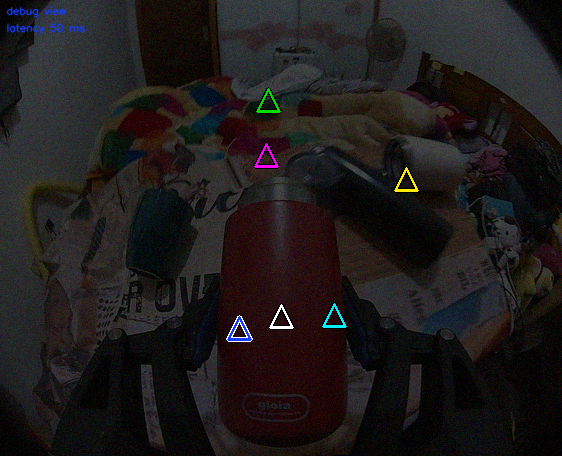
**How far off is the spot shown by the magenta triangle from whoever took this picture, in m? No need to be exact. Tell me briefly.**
I'd say 0.49 m.

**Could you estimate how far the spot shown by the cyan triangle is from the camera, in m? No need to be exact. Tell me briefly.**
The camera is 0.08 m from the spot shown by the cyan triangle.

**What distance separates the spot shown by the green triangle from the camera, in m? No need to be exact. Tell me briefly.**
The spot shown by the green triangle sits about 0.67 m away.

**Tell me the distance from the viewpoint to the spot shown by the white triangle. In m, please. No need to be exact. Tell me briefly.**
The spot shown by the white triangle sits about 0.07 m away.

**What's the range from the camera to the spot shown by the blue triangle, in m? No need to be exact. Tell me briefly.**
That's 0.08 m.

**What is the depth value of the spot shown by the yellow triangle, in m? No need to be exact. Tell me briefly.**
That's 0.26 m.

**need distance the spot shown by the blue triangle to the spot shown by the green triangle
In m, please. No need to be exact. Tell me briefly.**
Best guess: 0.76 m.

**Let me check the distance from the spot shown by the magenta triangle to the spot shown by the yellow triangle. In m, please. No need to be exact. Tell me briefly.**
Straight line: 0.33 m.

